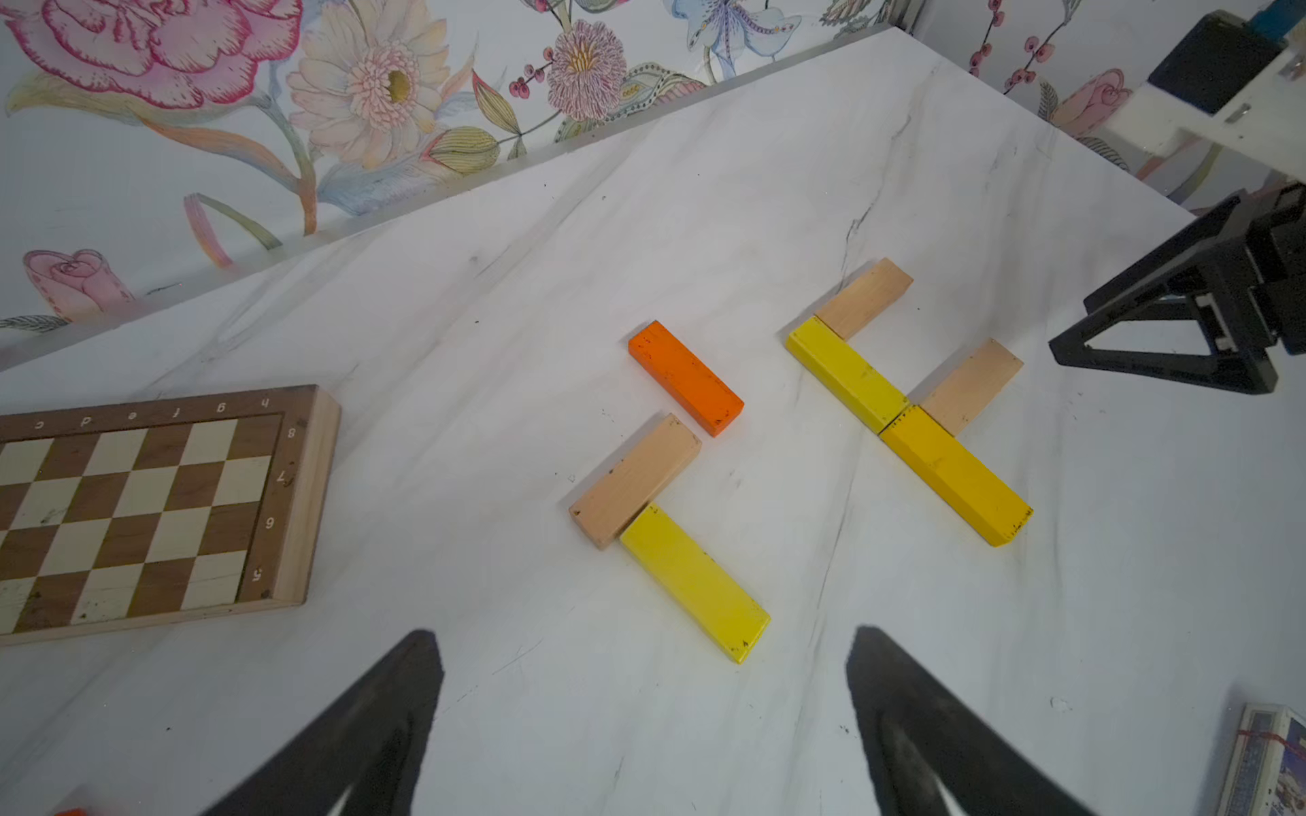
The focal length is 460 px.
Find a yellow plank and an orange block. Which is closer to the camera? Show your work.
Yellow plank: pixel (728, 613), depth ≈ 24.9 cm
Orange block: pixel (668, 361), depth ≈ 32.2 cm
Depths: 24.9 < 32.2
Closer: yellow plank
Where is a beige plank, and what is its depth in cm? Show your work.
Location: (609, 505)
Edge pixels: (584, 531), (687, 428)
Size in the image = √((687 − 584)² + (531 − 428)²) = 146 px
Actual size ≈ 8.8 cm
Distance = focal length × actual size ÷ size in the image = 460 × 8.8 ÷ 146 = 27.7 cm
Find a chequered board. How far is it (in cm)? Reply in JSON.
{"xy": [138, 514], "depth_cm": 25.0}
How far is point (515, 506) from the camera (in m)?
0.29
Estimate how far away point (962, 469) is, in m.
0.29
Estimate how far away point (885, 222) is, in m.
0.41
